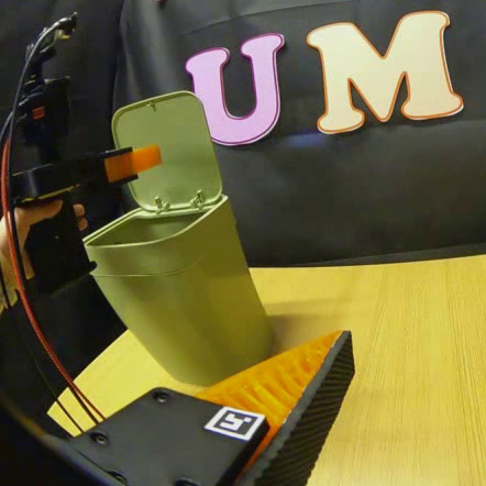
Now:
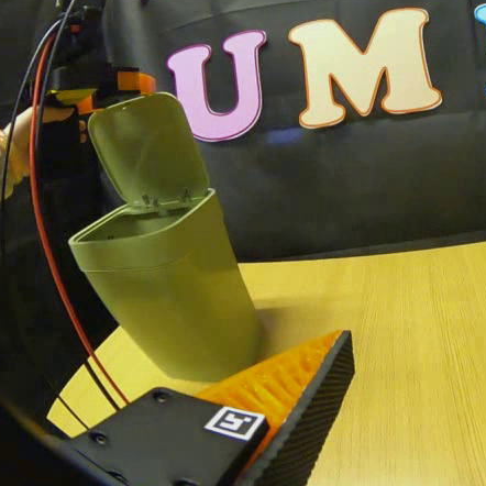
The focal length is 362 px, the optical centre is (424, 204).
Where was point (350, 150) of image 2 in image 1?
[369, 156]
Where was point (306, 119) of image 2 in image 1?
[324, 124]
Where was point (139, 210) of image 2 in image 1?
[151, 214]
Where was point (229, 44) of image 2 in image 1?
[247, 47]
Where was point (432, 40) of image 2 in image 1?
[453, 44]
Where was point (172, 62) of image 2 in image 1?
[190, 65]
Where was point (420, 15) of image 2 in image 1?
[441, 19]
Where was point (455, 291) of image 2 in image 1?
[473, 304]
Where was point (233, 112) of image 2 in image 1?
[251, 116]
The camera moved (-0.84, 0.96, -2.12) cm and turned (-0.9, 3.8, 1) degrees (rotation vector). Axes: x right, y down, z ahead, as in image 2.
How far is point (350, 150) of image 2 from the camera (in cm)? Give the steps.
Match in image 1: (369, 156)
Lens distortion: too large to triangulate
Depth by eye ≈ 84.7 cm
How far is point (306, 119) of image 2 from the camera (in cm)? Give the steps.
Match in image 1: (324, 124)
Lens distortion: too large to triangulate
Depth by eye ≈ 81.7 cm
